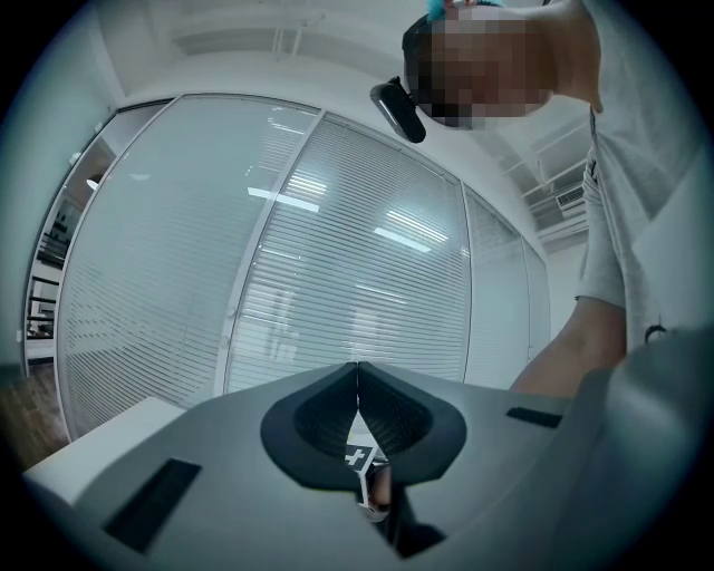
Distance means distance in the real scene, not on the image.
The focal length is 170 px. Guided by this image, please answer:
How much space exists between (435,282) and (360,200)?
54.4 cm

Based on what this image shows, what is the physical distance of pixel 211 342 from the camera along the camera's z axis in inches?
16.90

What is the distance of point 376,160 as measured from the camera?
0.83 metres

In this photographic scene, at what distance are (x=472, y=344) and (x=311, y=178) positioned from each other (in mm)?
1196

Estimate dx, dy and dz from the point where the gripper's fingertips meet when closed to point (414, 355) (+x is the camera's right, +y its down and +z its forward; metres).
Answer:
(0.246, 0.262, 0.581)

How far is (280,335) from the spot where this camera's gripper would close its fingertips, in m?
0.52

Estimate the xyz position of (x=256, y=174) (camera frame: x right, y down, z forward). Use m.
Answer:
(-0.420, -0.458, 0.566)

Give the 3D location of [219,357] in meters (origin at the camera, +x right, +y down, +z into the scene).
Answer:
(-0.440, 0.235, 0.424)

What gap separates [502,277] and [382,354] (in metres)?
1.18

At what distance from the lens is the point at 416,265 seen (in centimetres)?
77.7

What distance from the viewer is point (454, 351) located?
30.48 inches

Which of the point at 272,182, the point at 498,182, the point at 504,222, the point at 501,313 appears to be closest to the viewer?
the point at 272,182

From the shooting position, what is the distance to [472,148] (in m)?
1.40

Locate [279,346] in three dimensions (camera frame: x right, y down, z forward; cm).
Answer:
(-26.5, 21.4, 52.8)

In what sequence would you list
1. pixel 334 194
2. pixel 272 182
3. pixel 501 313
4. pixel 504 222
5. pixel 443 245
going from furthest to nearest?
pixel 504 222
pixel 501 313
pixel 443 245
pixel 334 194
pixel 272 182

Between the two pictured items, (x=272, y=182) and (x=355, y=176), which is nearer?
(x=272, y=182)

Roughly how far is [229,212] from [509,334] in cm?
185.4

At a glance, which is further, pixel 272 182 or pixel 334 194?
pixel 334 194

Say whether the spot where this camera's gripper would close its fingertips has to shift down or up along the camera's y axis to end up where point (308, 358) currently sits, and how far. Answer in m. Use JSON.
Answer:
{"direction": "down", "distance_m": 0.210}

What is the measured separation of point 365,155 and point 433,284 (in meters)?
0.80

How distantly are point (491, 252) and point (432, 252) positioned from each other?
0.68 m

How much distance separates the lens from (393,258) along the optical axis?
73.9 centimetres

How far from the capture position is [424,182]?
0.93 metres

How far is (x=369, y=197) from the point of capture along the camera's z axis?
0.76 m

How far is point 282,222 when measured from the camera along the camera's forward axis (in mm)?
594

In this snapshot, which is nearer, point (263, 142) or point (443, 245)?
point (263, 142)

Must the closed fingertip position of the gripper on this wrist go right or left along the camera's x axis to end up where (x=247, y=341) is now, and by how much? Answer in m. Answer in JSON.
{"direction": "left", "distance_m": 0.378}
